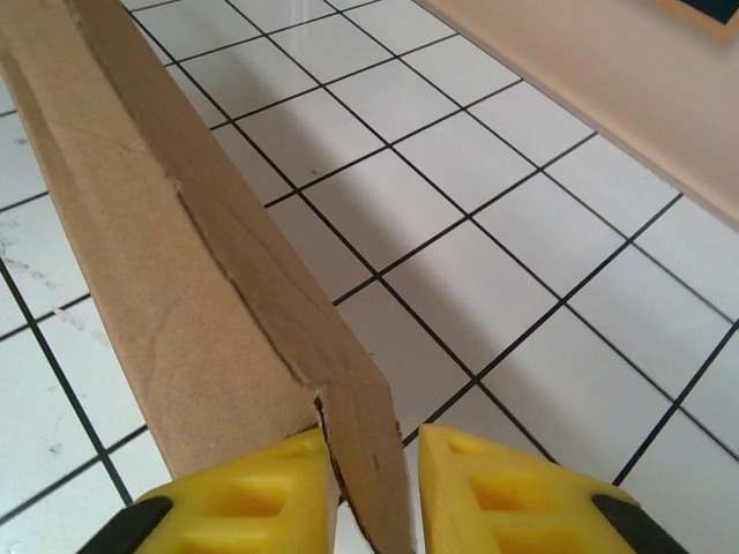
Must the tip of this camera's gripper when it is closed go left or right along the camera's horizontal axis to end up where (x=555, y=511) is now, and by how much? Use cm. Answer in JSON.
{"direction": "right", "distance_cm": 2.2}

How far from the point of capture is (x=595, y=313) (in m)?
0.341

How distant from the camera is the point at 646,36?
16.64 inches

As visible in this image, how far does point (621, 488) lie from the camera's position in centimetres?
27.4

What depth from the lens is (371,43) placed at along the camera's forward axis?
495 millimetres

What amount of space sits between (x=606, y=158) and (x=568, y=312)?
0.636 ft

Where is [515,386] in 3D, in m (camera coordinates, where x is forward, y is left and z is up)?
(0.301, -0.097, -0.069)

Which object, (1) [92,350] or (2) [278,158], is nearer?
(1) [92,350]

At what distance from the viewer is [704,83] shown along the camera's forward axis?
405mm

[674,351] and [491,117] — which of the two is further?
[491,117]

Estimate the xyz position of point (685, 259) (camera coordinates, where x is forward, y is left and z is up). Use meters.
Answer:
(0.382, -0.268, 0.019)

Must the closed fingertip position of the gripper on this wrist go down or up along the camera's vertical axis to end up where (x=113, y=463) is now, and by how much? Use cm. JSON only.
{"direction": "down", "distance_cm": 6.4}

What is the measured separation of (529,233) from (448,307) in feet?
0.350

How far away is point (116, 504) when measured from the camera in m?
0.234

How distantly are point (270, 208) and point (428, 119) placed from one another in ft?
0.609

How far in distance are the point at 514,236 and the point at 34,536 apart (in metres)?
0.359

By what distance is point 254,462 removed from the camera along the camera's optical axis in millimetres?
74

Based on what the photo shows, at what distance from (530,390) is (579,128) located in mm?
298

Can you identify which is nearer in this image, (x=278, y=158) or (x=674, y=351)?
(x=674, y=351)

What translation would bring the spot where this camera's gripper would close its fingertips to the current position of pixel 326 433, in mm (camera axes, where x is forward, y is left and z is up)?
(-8, 10, 6)

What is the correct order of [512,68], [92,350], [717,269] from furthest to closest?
[512,68] → [717,269] → [92,350]

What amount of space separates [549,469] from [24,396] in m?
0.294

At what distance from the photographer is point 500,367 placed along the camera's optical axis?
306 millimetres

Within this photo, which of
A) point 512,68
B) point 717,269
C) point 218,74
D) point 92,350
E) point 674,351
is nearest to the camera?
point 92,350

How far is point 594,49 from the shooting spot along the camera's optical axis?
462mm

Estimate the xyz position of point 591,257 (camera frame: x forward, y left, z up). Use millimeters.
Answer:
(369, -181, 19)

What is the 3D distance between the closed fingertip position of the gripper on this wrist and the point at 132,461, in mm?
212
